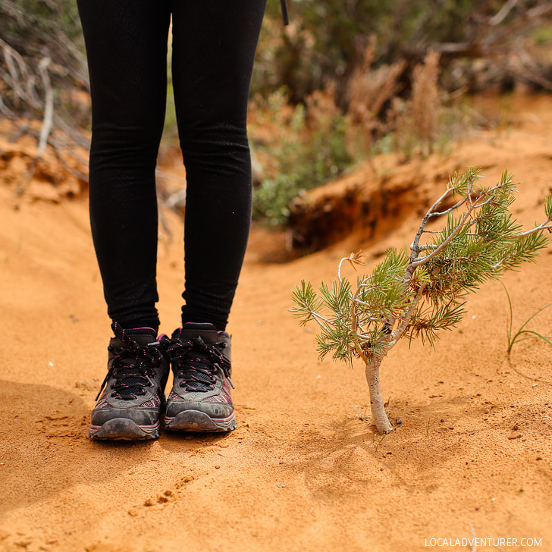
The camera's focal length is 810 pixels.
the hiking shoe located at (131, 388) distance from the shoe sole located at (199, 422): 116 mm
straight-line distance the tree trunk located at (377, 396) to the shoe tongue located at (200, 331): 294 mm
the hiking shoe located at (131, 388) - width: 91 mm
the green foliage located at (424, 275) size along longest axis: 367 mm
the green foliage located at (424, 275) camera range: 1070 mm
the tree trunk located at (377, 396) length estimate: 105 mm
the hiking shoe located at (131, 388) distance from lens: 1203 mm
